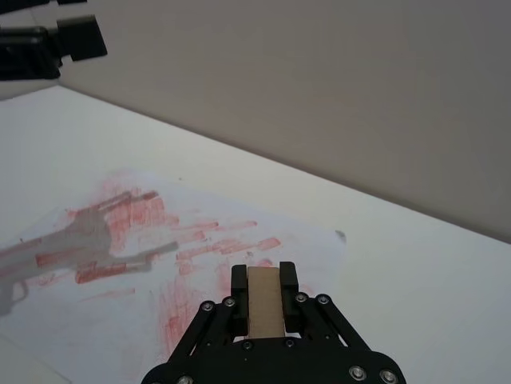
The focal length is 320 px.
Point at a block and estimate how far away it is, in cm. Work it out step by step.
Location: (265, 308)
Endpoints: (249, 302), (282, 302)
Size in pixels = 282 - 249 = 33 px
Physical size ~ 1.6 cm
Distance = focal length * physical size / size in pixels = 320 * 1.6 / 33 = 15.5 cm
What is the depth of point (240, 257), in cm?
28.8
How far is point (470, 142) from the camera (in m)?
0.274
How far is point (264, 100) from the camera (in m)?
0.378
